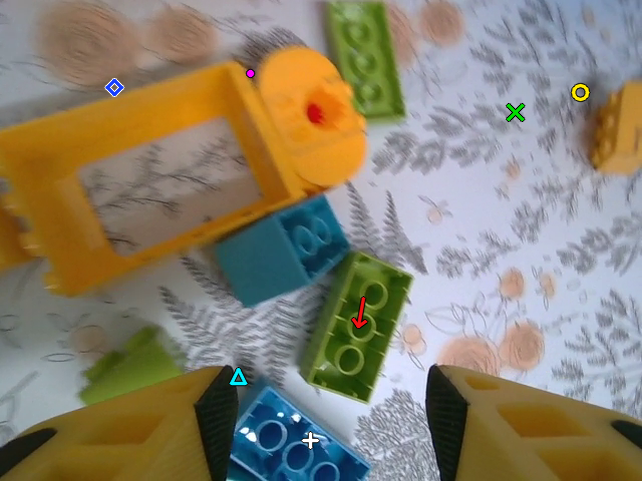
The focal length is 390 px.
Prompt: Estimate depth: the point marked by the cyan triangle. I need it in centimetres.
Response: 18.4 cm

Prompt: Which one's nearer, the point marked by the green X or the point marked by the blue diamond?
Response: The point marked by the blue diamond

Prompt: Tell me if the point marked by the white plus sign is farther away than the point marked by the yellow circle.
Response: No

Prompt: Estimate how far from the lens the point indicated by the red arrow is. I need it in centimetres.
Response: 18.7 cm

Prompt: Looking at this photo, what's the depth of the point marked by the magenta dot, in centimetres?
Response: 19.4 cm

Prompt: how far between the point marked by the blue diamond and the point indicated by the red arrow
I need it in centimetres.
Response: 15.7 cm

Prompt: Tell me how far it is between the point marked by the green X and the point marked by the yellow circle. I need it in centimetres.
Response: 5.9 cm

